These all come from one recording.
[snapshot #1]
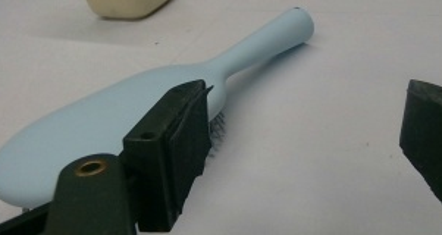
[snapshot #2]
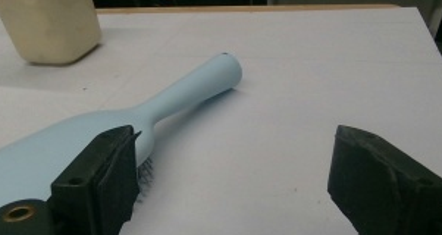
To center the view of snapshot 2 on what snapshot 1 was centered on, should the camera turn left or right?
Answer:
left
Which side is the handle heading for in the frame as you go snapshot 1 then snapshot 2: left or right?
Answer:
left
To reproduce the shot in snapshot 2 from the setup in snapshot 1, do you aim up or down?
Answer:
up
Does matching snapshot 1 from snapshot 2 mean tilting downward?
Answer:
yes
